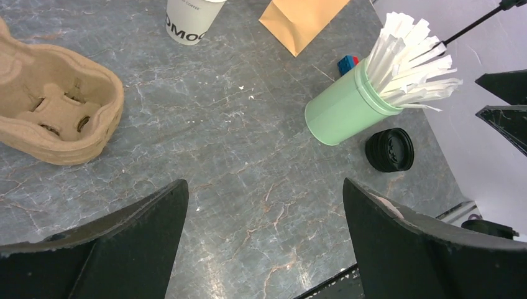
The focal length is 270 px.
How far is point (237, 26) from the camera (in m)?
0.529
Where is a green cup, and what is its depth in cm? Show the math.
Pixel: (348, 108)
Endpoints: (331, 85), (363, 129)
Span in the image = sqrt((363 - 331)^2 + (129 - 85)^2) = 54 px
Real span: about 9.7 cm
Distance = focal length * real span / span in the image = 270 * 9.7 / 54 = 48.5 cm
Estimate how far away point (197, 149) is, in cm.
39.7
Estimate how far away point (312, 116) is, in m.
0.515
